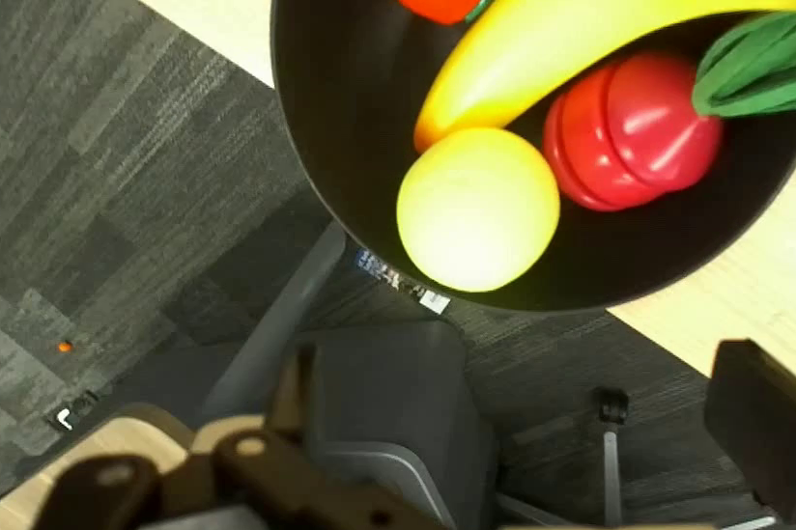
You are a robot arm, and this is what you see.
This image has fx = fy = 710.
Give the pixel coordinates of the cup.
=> I don't see the cup anywhere in the frame.
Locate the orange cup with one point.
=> This photo doesn't show any orange cup.
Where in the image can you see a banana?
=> (549, 54)
